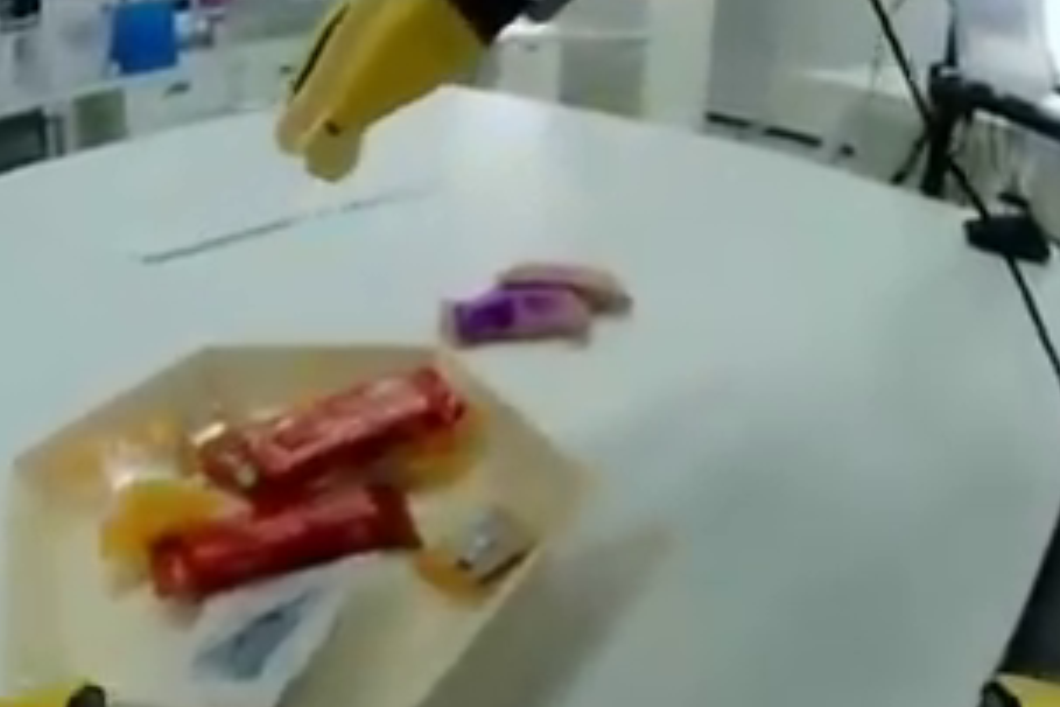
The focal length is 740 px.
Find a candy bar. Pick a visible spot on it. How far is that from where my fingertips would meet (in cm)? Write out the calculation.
Where the fingertips would meet: pixel (527, 660), depth ≈ 12.4 cm
Candy bar: pixel (523, 309), depth ≈ 41.3 cm
Ahead = object depth − fingertip depth = 41.3 − 12.4 = 28.9 cm
Right of the fingertips ≈ -0.8 cm
Down from the fingertips ≈ -8.7 cm
Distance = √(ahead² + right² + down²) = √(28.9² + (-0.8)² + (-8.7)²) = 30.2 cm
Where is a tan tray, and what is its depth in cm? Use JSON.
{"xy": [71, 624], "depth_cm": 20.3}
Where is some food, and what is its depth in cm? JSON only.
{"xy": [218, 554], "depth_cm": 22.7}
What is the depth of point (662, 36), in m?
3.893
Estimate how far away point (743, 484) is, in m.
0.306
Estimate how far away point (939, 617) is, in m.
0.234
